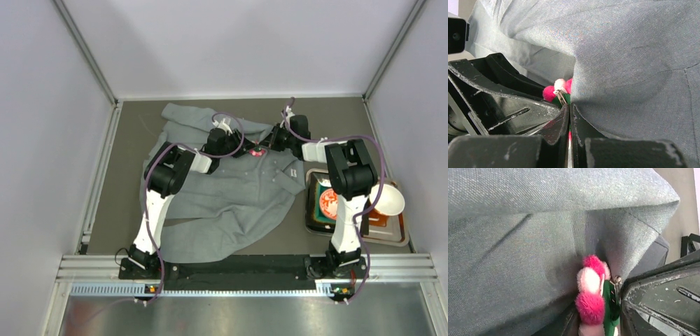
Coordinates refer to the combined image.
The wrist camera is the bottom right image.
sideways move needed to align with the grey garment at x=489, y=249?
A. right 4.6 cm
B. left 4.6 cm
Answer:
B
